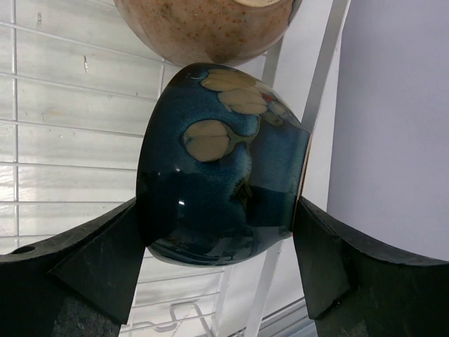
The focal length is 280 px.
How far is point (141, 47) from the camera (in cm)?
22.2
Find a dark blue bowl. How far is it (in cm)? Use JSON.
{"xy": [225, 147], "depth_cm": 11.8}
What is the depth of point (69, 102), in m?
0.212
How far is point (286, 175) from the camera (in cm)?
12.8
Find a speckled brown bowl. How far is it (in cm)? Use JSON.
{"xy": [225, 31], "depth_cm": 15.2}
